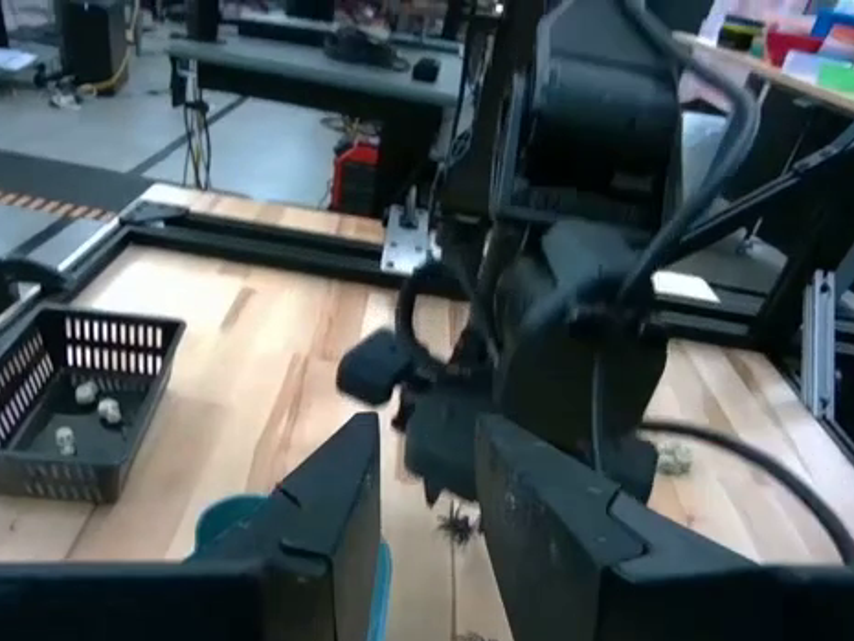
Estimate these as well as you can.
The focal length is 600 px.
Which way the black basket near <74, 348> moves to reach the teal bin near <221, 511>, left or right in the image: right.
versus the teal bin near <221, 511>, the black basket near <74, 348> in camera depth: farther
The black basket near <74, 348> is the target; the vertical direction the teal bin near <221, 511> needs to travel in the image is up.
